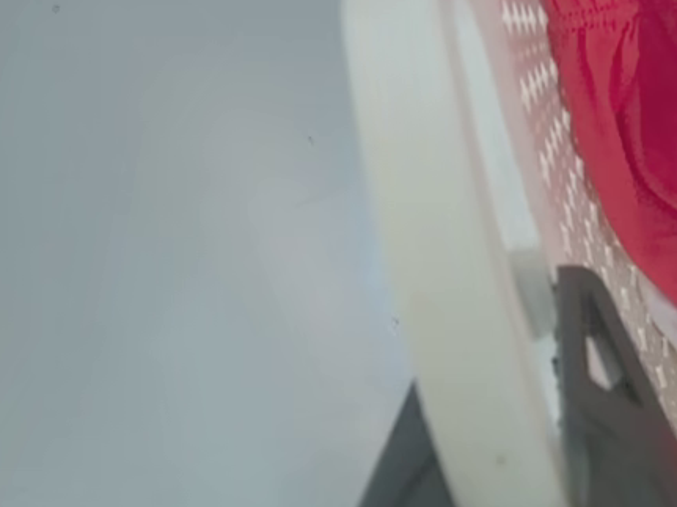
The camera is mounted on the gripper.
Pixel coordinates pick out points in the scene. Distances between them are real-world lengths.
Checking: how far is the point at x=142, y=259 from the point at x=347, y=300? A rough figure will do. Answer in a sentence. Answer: The vector from the point at x=142, y=259 to the point at x=347, y=300 has a length of 11 centimetres.
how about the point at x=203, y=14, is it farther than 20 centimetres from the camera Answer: Yes
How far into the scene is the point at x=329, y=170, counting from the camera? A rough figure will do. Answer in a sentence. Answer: Seen from the camera, the point at x=329, y=170 lies at a depth of 40 centimetres.
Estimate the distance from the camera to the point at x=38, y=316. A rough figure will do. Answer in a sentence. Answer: The distance between the lens and the point at x=38, y=316 is 46 centimetres.
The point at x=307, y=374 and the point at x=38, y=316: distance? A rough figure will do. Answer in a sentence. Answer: The point at x=38, y=316 lies at a distance from the point at x=307, y=374 of about 14 centimetres.
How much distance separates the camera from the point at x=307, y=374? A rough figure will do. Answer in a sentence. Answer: In camera coordinates, the point at x=307, y=374 has a depth of 44 centimetres.
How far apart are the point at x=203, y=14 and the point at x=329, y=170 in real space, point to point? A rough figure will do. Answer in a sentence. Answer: Measured point to point, the point at x=203, y=14 and the point at x=329, y=170 are 10 centimetres apart.
